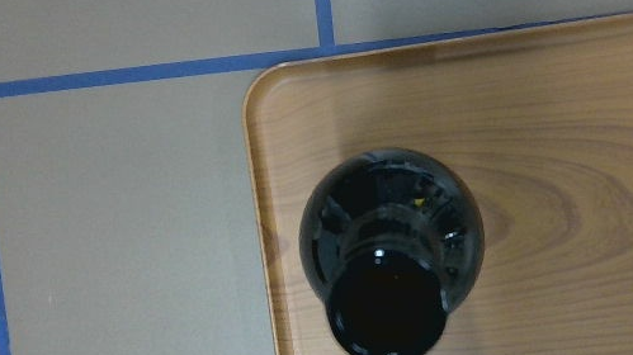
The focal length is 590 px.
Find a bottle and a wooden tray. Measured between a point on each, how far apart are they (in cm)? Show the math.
Bottle: pixel (391, 228), depth: about 19.1 cm
Wooden tray: pixel (591, 133), depth: about 37.3 cm
Gap in the image plane: about 14.0 cm
Depth gap = 37.3 - 19.1 = 18.2 cm
Total distance = sqrt(gap in the image plane^2 + depth gap^2) = sqrt(14.0^2 + 18.2^2) = 23.0 cm
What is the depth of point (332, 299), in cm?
17.4
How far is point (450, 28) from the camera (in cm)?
37.6
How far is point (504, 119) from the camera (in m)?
0.37
